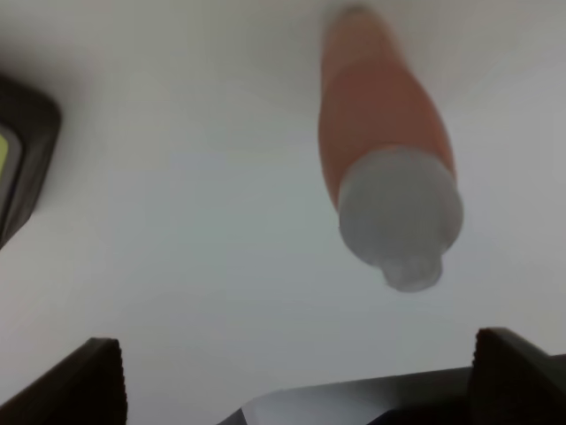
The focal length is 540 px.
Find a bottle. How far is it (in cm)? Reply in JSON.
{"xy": [386, 150], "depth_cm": 12.7}
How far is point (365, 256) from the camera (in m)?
0.126
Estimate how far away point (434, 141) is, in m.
0.130
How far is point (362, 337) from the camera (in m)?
0.283
